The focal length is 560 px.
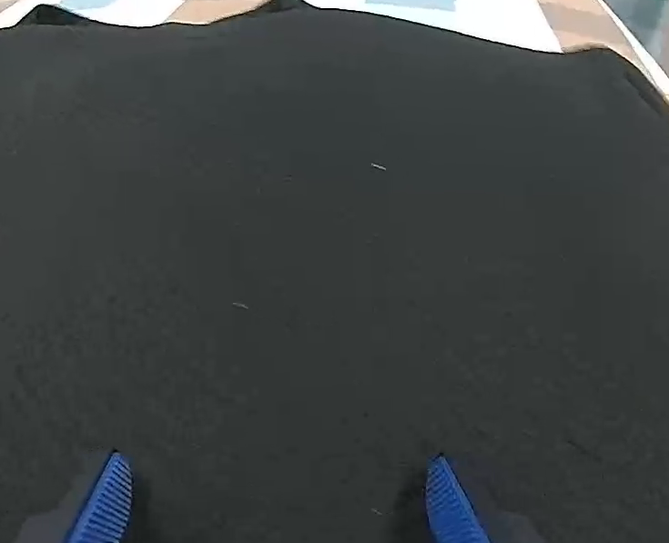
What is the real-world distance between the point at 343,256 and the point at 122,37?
0.241 meters

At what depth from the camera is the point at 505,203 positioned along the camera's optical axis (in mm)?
212

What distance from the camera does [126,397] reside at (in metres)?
0.152

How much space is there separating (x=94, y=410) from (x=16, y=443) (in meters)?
0.026

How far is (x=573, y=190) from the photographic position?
0.218 metres

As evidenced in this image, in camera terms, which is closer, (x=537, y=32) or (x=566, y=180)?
(x=566, y=180)

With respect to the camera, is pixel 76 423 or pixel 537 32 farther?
pixel 537 32

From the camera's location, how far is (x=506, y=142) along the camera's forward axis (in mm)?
240

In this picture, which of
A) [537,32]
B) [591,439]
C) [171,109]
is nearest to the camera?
[591,439]

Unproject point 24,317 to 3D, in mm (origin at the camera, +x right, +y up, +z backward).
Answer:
(-106, -14, -169)

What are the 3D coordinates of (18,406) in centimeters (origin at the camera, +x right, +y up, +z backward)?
(-9.6, -4.0, -14.7)

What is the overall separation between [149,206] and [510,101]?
0.182 meters

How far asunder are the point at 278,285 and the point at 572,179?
13.7 centimetres

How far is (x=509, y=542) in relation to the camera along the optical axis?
0.091 m

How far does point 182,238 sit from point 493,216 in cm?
11.6

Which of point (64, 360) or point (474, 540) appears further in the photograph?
point (64, 360)

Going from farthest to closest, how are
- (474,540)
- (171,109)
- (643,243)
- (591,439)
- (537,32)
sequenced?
1. (537,32)
2. (171,109)
3. (643,243)
4. (591,439)
5. (474,540)

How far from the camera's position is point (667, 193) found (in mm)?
218

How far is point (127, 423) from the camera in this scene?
14.6 centimetres

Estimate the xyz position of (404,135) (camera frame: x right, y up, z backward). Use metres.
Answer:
(0.032, 0.061, -0.242)

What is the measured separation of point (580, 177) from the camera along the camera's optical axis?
224mm

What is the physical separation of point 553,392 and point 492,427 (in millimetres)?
24

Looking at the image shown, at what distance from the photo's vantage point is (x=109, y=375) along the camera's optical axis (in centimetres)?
15.6
